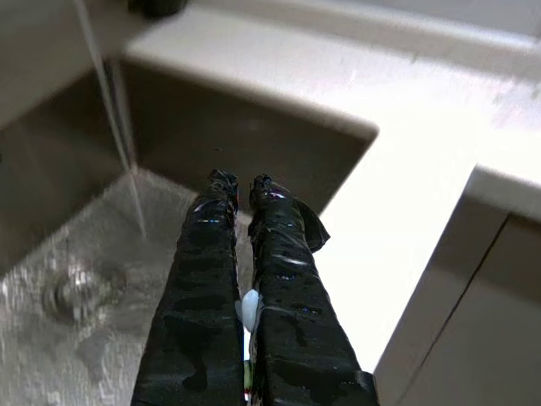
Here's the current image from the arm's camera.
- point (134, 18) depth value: 74.6 centimeters.
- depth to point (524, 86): 63.4 centimeters.
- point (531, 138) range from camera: 56.3 centimeters.
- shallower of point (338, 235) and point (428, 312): Point (338, 235).
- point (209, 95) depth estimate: 65.7 centimeters.
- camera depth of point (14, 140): 58.4 centimeters.
